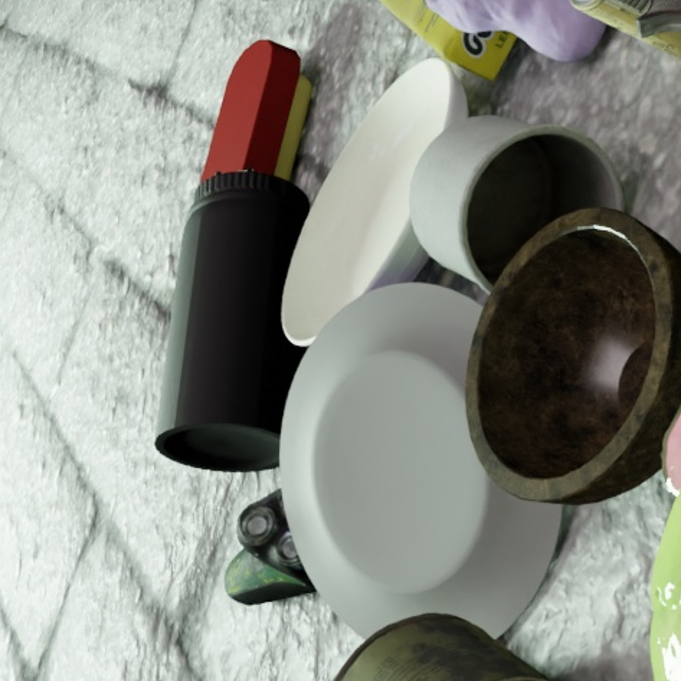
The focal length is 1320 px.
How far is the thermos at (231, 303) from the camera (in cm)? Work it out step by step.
Edges: (254, 170), (217, 471)
Actual size across the view ≈ 19.6 cm
Size in the image = √((254 - 217)² + (471 - 170)²) = 303 px
Depth = focal length · actual size / size in the image = 1320 · 19.6 / 303 = 85.4 cm
